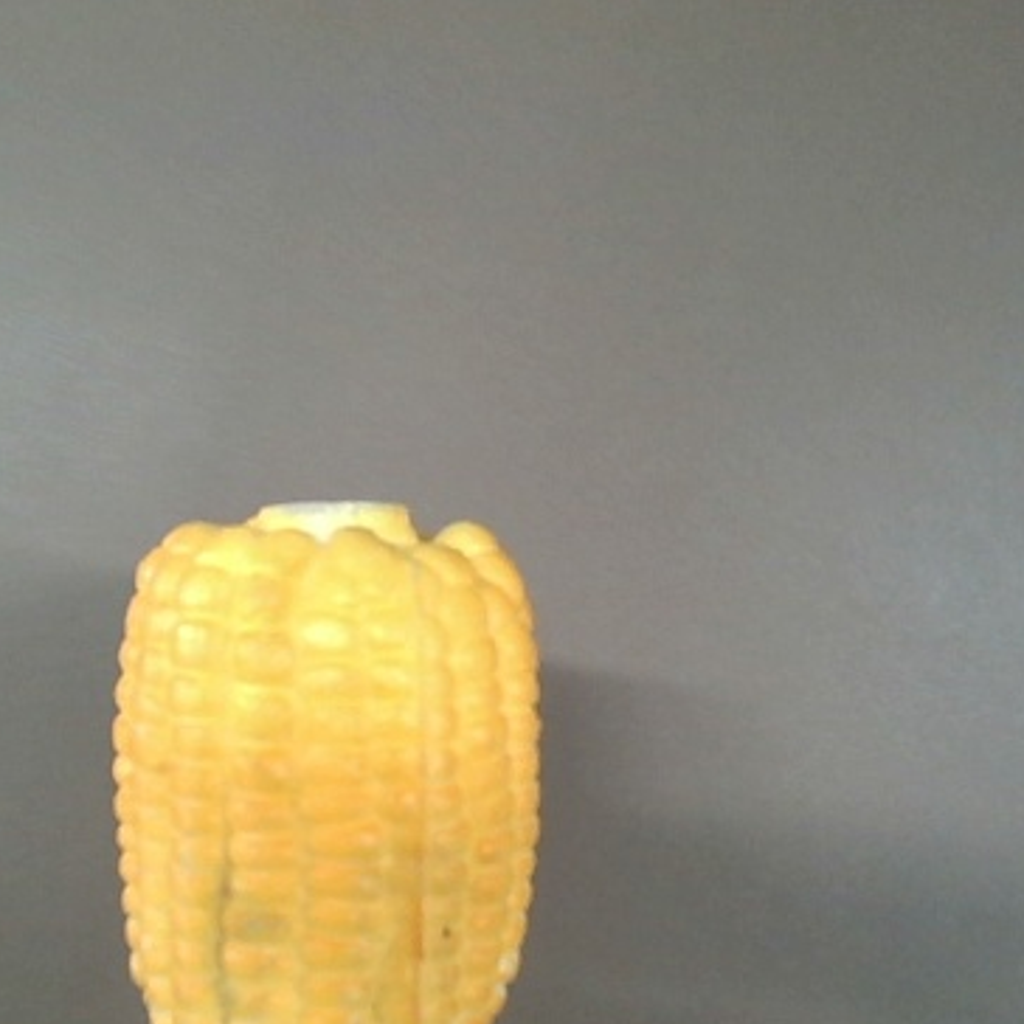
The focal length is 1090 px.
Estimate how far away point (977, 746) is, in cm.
22.8
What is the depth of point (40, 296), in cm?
22.5
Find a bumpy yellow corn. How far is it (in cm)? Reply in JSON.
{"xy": [327, 690], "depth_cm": 11.7}
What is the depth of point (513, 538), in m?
0.227
